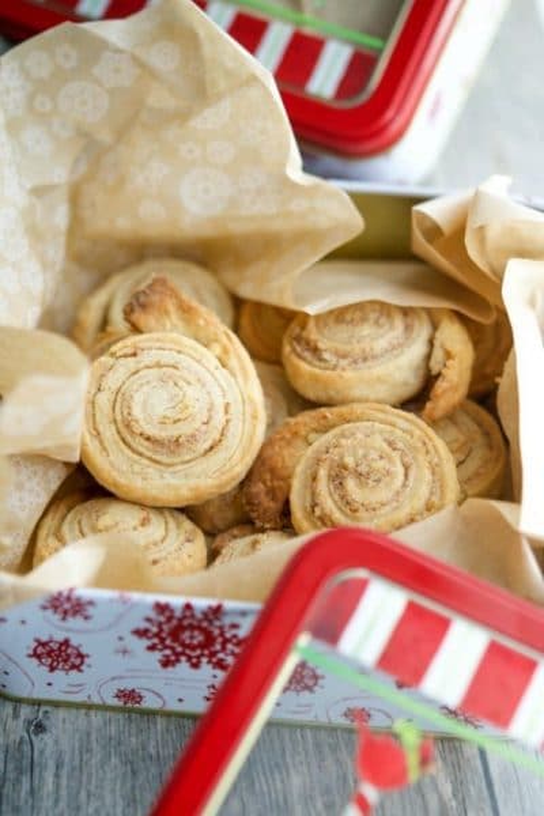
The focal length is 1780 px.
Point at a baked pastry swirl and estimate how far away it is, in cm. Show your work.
Pixel: (172, 405)
Endpoints: (163, 506), (174, 289)
Span in the image = sqrt((174 - 163)^2 + (506 - 289)^2) = 217 px
True span: about 6.0 cm
Distance from the camera = focal length * true span / span in the image = 1780 * 6.0 / 217 = 49.2 cm
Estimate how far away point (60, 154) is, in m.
0.518
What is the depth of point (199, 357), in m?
0.499
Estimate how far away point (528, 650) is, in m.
0.401
